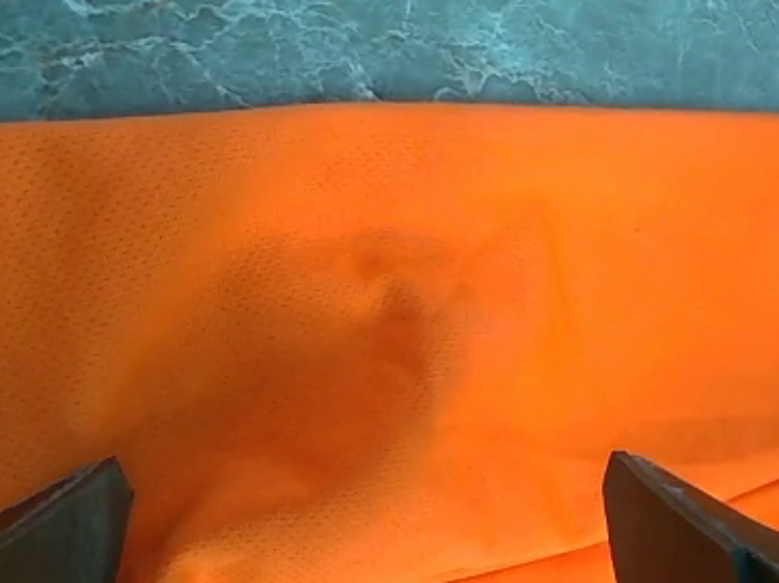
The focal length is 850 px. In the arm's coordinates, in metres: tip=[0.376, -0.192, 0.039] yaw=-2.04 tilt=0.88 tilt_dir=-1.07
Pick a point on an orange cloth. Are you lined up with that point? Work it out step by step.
Orange cloth: at (365, 337)
Where the gripper would land if it went straight down: (318, 461)
Error right in the picture ≈ 0.016 m
Error up in the picture ≈ 0.022 m
Picture right, in the arm's axes = (cos(yaw), sin(yaw)) = (cos(-2.04), sin(-2.04)) = (-0.452, -0.892)
Picture up, in the arm's axes = (-sin(yaw), cos(yaw)) = (0.892, -0.452)
Move = error right · picture right + error up · picture up = 0.016 · (-0.452, -0.892) + 0.022 · (0.892, -0.452) = (0.012, -0.024) m
Goal = tip + move = (0.376, -0.192) + (0.012, -0.024) = (0.388, -0.216) m
Distance to move = √(0.012² + (-0.024)²) = 0.027 m
Lined up (within 0.02 m)? 0.027 ≥ 0.02, so no
